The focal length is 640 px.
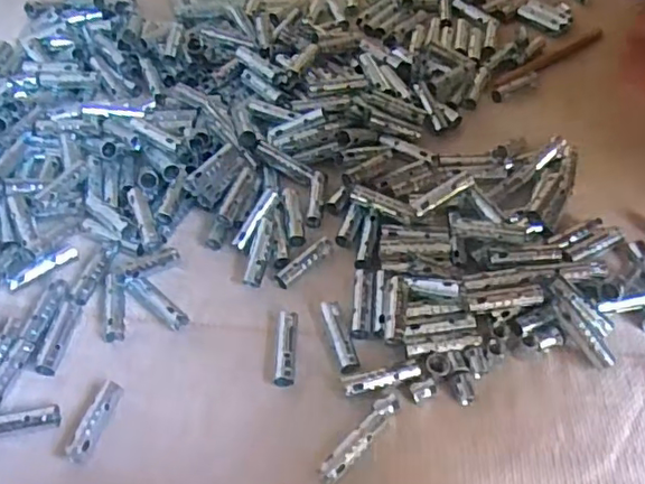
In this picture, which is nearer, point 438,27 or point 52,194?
point 52,194

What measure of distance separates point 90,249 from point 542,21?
1.264 ft

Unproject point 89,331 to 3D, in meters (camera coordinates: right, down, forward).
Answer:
(-0.122, 0.046, 0.333)

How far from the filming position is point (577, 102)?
44.8cm

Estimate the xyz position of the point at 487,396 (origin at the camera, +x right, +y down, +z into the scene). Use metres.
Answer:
(0.080, 0.075, 0.309)

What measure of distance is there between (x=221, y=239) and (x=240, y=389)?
9.4 centimetres

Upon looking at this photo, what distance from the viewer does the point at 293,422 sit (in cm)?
30.1

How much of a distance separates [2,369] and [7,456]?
0.139 ft

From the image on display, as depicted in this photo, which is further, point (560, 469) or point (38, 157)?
point (38, 157)

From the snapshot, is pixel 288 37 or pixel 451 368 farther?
pixel 288 37

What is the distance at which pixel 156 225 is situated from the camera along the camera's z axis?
14.27 inches

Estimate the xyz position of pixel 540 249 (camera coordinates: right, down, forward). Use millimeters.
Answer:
(116, 4, 340)

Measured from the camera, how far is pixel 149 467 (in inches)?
11.36

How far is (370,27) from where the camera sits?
1.663 feet

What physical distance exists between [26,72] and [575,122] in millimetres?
381

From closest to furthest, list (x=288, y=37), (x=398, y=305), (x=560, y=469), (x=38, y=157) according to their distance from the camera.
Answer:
(x=560, y=469) → (x=398, y=305) → (x=38, y=157) → (x=288, y=37)

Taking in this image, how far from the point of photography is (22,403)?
1.009 ft

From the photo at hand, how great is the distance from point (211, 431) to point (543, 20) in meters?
0.408

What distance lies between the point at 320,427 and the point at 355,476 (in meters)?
0.028

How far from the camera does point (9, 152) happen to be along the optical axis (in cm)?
39.0

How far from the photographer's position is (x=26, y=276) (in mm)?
348

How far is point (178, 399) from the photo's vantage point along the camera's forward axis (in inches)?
12.20

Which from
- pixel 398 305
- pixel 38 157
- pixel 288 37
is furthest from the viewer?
pixel 288 37
